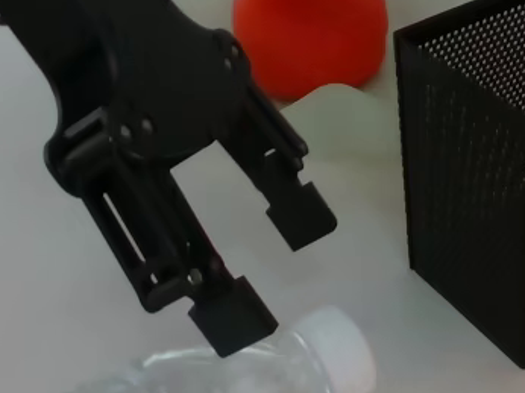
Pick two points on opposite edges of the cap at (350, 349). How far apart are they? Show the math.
Physical size ≈ 1.6 cm
Edges: (322, 364), (366, 341)
Size in pixels = √((366 − 322)² + (364 − 341)²) = 50 px
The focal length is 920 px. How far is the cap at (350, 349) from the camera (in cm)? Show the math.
Depth = focal length × physical size / size in pixels = 920 × 1.6 / 50 = 29.4 cm
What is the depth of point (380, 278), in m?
0.378
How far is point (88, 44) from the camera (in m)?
0.238
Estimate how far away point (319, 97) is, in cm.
38.8
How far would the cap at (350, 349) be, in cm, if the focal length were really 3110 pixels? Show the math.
Depth = focal length × physical size / size in pixels = 3110 × 1.6 / 50 = 99.5 cm
